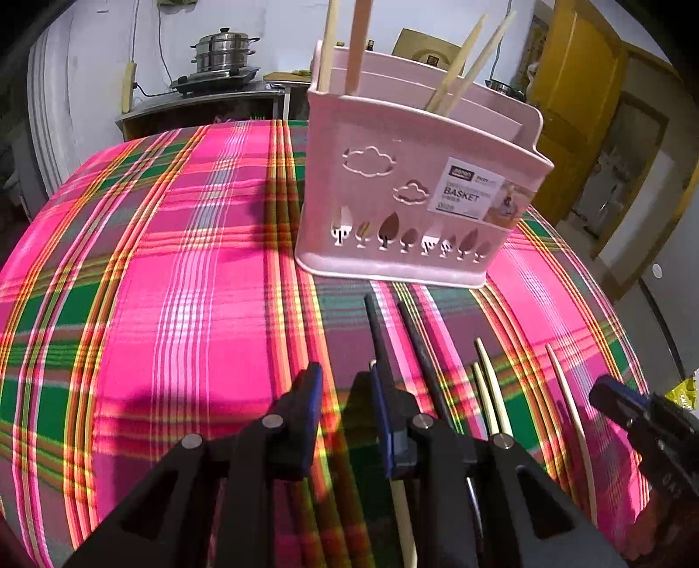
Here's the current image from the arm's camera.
**Question:** What's the distance from my viewpoint to point x=505, y=490? [centimeters] Reply in plain English.
**Answer:** It's 4.5 centimetres away.

**Question:** Find the distance between point x=382, y=353 and the camera. [centimeters] Reply in plain English.
**Answer:** About 14.0 centimetres.

**Question:** I'd like to know how much farther point x=168, y=127 is than point x=187, y=340 from where the camera is. [centimeters] Reply in plain English.
**Answer:** Depth difference is 68.7 centimetres.

**Question:** So how far away from us is point x=440, y=249 in this picture? [centimeters] Reply in plain English.
**Answer:** Looks like 16.2 centimetres.

